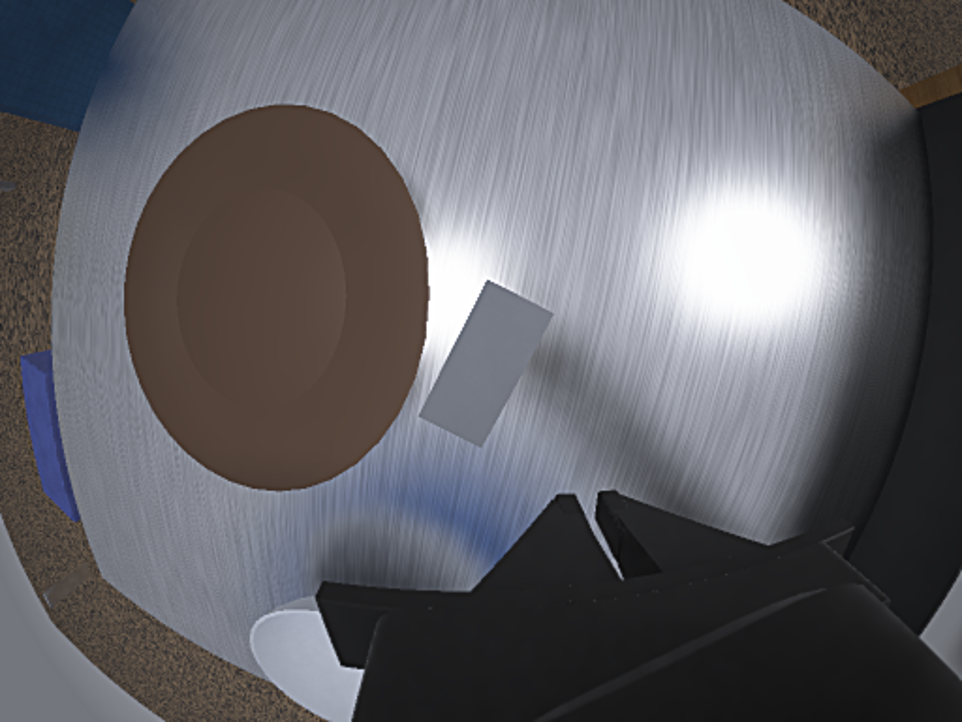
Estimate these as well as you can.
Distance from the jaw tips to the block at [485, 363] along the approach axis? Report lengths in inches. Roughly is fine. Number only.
4
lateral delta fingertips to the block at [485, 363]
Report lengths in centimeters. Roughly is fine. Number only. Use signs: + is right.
-3
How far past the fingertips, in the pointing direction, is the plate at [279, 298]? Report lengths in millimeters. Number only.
131
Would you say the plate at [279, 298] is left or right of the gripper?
left
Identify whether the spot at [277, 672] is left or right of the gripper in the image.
left
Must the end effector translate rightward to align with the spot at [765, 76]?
Yep
